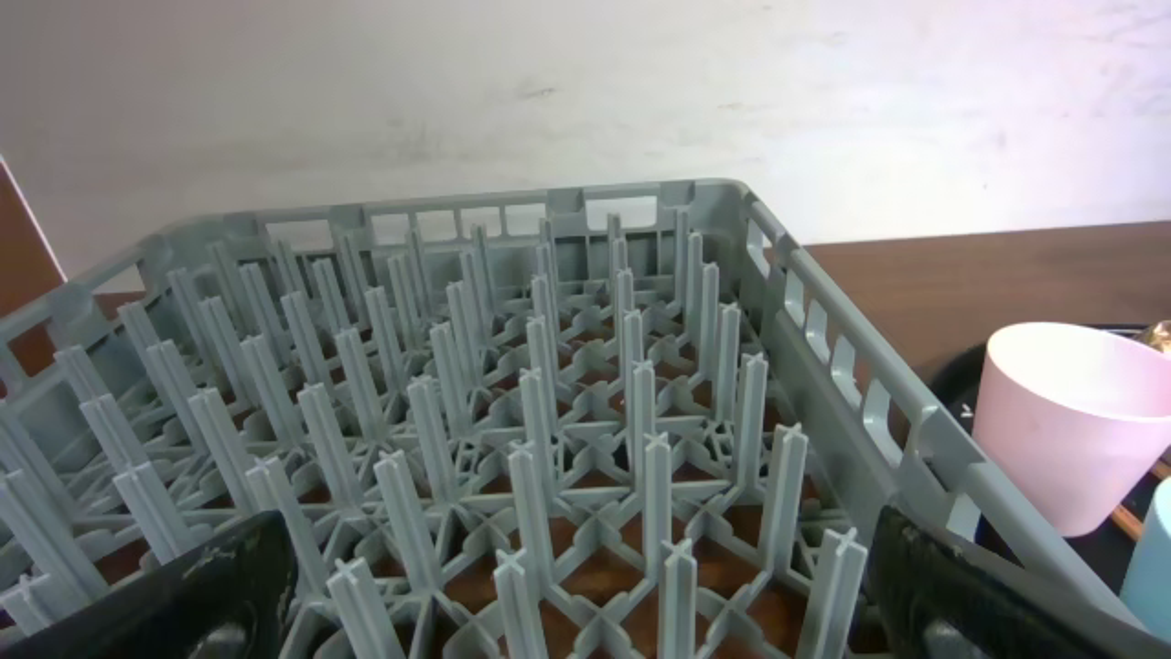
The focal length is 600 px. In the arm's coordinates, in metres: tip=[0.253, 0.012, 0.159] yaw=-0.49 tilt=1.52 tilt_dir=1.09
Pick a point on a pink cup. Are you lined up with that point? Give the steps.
Pink cup: pixel (1071, 429)
Spot straight below the gripper: below the picture
Offset right in the picture ≈ 0.197 m
Offset up in the picture ≈ 0.129 m
Picture right, in the arm's axes = (cos(yaw), sin(yaw)) = (cos(-0.49), sin(-0.49)) = (0.882, -0.471)
Picture up, in the arm's axes = (-sin(yaw), cos(yaw)) = (0.471, 0.882)
Move = offset right * picture right + offset up * picture up = 0.197 * (0.882, -0.471) + 0.129 * (0.471, 0.882) = (0.235, 0.021) m
New position = tip + move = (0.253, 0.012) + (0.235, 0.021) = (0.488, 0.033) m
Distance to move = sqrt(0.235^2 + 0.021^2) = 0.236 m
Lined up (within 0.02 m)? 0.236 >= 0.02, so no
